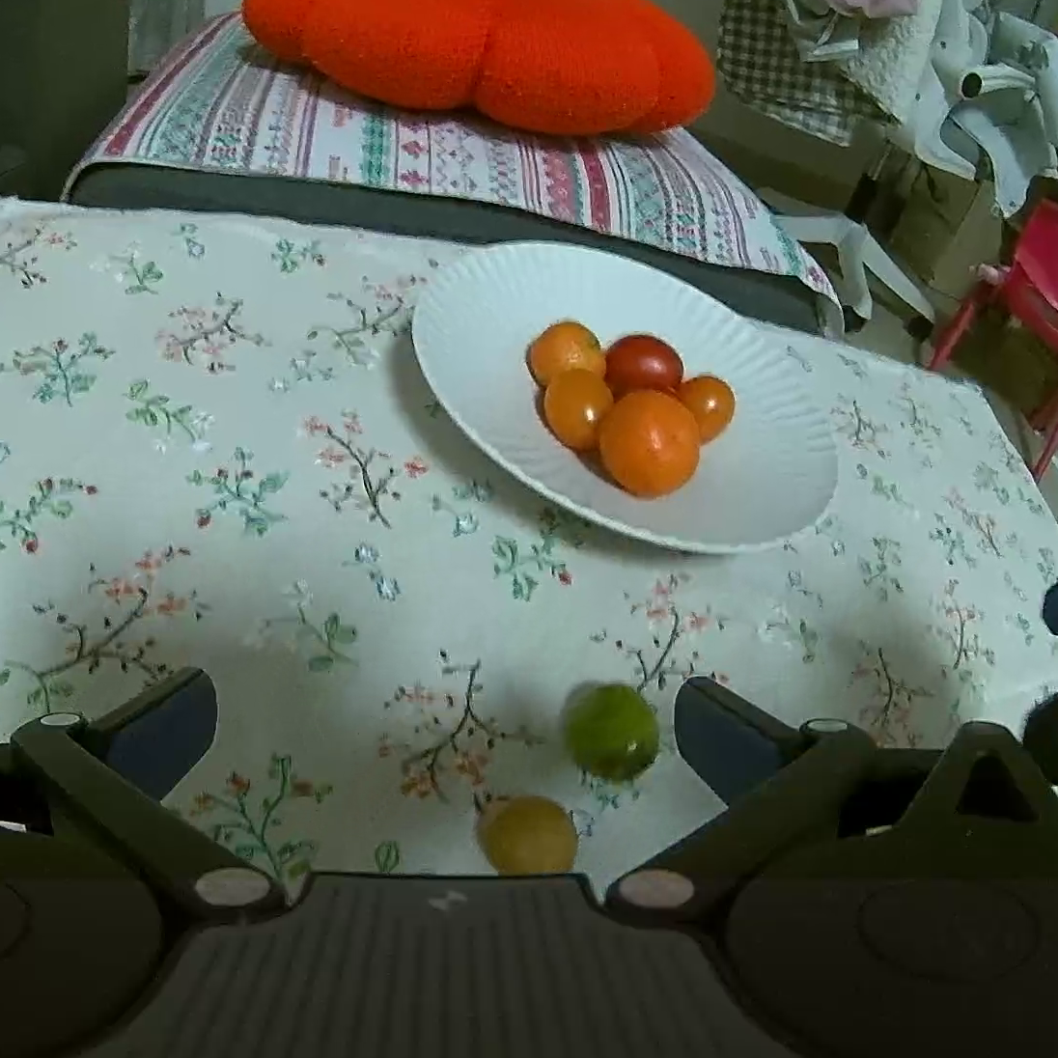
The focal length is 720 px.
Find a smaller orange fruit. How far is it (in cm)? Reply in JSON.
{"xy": [566, 347], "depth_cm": 32.3}
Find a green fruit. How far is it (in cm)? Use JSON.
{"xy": [609, 721], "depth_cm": 21.9}
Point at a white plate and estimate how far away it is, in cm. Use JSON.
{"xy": [765, 482], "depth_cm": 31.0}
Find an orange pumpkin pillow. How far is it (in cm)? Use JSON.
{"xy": [416, 28], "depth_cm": 36.9}
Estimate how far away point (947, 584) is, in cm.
33.9
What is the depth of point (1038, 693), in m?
0.296
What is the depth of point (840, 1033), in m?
0.037
